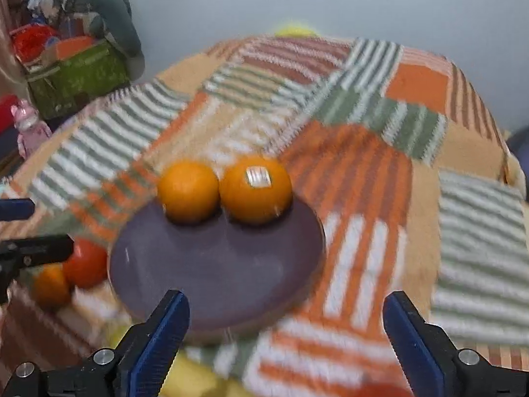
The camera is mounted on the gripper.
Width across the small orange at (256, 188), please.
6.4 centimetres
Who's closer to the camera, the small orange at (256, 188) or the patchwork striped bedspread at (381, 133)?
the small orange
